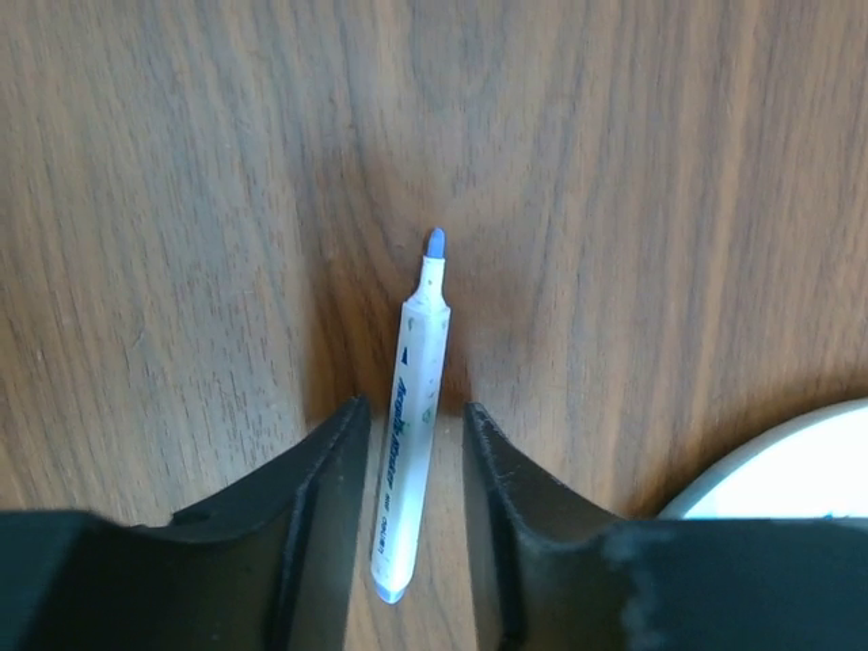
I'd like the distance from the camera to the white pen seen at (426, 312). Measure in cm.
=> 13.8 centimeters.
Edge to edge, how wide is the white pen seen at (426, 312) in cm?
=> 1.2 centimeters.
